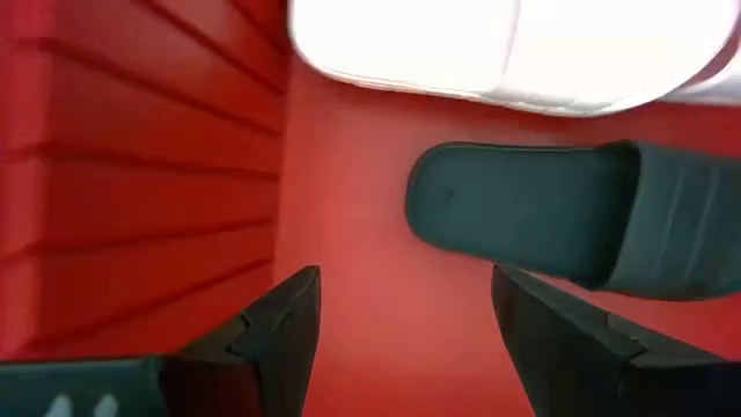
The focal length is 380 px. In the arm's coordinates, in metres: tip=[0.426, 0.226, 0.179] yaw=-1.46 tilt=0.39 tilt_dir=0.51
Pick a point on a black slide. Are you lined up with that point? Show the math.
Black slide: pixel (579, 220)
Spot straight below the gripper: (423, 241)
Offset right in the picture ≈ 0.095 m
Offset up in the picture ≈ 0.015 m
Picture right, in the arm's axes = (cos(yaw), sin(yaw)) = (cos(-1.46), sin(-1.46)) = (0.111, -0.994)
Picture up, in the arm's axes = (-sin(yaw), cos(yaw)) = (0.994, 0.111)
Move = offset right × picture right + offset up × picture up = 0.095 × (0.111, -0.994) + 0.015 × (0.994, 0.111) = (0.025, -0.093) m
Goal = tip + move = (0.426, 0.226) + (0.025, -0.093) = (0.451, 0.133) m
Distance to move = √(0.025² + (-0.093)²) = 0.096 m
Lined up (within 0.02 m)? 0.096 ≥ 0.02, so no
